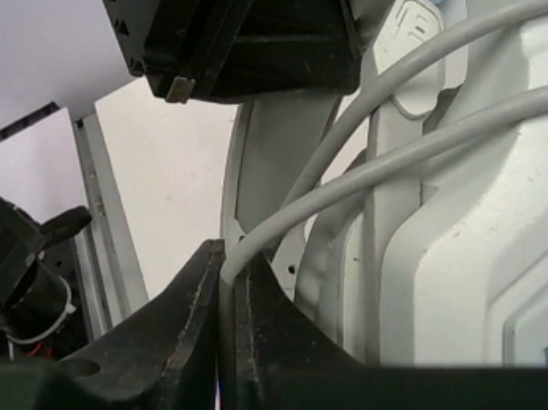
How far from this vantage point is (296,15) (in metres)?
0.20

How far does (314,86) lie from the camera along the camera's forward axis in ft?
0.73

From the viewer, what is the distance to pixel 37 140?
0.73 metres

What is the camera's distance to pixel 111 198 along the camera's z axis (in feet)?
2.06

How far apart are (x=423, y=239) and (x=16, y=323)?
1.512 ft

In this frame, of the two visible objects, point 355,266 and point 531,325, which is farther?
point 355,266

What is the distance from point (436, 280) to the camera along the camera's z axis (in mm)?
104

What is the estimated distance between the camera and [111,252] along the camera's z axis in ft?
1.93

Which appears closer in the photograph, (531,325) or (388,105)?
(531,325)

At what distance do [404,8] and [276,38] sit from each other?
67 millimetres

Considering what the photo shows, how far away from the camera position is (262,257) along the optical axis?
129 mm

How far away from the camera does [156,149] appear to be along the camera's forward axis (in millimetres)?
646

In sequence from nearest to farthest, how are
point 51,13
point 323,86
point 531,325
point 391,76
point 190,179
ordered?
point 531,325 < point 391,76 < point 323,86 < point 190,179 < point 51,13

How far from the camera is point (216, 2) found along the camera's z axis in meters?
0.17

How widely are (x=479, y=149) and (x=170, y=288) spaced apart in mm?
61

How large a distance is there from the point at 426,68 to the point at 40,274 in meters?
0.44

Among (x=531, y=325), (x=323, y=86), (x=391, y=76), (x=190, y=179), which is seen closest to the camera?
(x=531, y=325)

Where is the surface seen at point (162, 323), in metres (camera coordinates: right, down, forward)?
(-0.017, 0.018, 0.093)

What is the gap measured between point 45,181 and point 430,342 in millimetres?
632

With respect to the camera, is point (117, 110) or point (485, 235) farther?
point (117, 110)

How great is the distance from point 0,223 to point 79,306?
0.418 ft

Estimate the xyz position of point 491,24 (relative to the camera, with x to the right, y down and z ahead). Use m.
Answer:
(0.041, -0.034, 0.117)

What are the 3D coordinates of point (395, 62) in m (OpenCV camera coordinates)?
(0.024, -0.029, 0.125)
